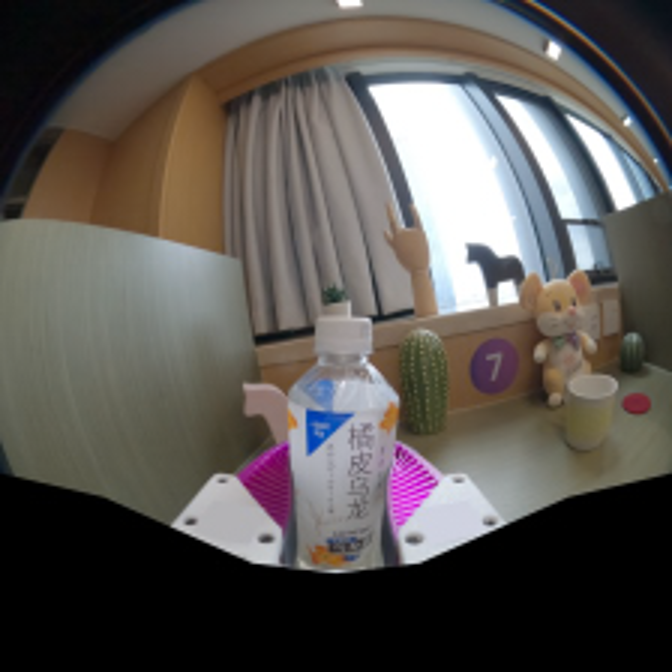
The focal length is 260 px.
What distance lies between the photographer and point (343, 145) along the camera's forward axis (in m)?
0.793

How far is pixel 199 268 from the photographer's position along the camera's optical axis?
0.399 m

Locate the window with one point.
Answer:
(496, 166)

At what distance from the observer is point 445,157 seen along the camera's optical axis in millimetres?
994

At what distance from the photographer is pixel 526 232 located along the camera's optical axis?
3.227ft

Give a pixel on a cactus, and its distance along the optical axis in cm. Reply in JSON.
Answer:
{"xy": [427, 382], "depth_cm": 41.1}

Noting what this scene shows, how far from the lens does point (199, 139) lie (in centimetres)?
72.5

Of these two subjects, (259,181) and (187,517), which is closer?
(187,517)

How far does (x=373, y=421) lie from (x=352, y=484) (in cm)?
3.1

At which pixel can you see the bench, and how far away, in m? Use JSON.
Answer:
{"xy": [511, 451], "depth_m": 0.293}

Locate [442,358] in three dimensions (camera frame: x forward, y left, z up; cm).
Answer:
(41.6, -17.7, -3.9)

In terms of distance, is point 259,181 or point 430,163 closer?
point 259,181

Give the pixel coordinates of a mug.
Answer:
(589,415)

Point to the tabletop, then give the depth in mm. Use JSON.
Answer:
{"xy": [526, 481], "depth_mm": 216}

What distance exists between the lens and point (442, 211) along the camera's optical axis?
1031 millimetres

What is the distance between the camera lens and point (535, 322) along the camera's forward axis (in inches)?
17.10

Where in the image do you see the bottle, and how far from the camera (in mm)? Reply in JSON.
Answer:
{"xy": [349, 445], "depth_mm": 99}

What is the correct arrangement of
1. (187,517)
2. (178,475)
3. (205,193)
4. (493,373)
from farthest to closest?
(205,193)
(493,373)
(178,475)
(187,517)

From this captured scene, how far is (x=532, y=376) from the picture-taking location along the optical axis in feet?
1.470

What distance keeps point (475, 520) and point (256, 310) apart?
2.609 ft

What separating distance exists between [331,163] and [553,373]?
908mm

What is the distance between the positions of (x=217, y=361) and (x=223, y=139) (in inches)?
45.23

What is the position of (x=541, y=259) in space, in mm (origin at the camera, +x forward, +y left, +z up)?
(975, -1034, 382)
